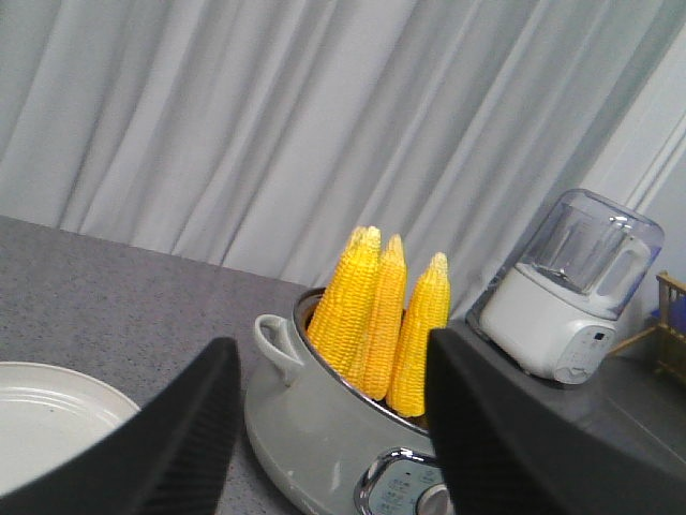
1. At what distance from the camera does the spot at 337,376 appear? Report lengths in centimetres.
In camera coordinates, the spot at 337,376 has a depth of 42.9 centimetres.
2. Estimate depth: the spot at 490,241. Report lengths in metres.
From the viewpoint of this photo, the spot at 490,241 is 1.095 metres away.
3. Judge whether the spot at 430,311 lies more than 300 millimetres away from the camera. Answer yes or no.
Yes
